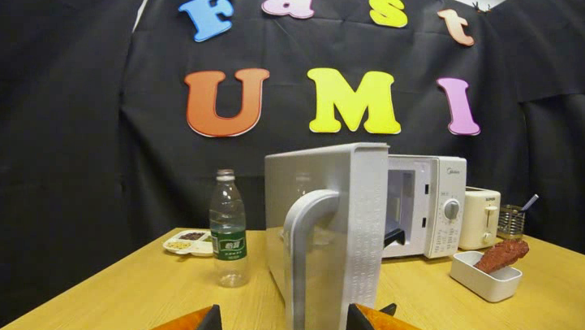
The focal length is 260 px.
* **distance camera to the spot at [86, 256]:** 0.560 meters
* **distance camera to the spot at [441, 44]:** 0.893 meters
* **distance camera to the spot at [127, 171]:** 0.762 meters
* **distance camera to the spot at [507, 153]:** 0.829 meters
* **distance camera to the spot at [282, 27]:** 0.884 meters
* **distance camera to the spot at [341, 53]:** 0.892 meters
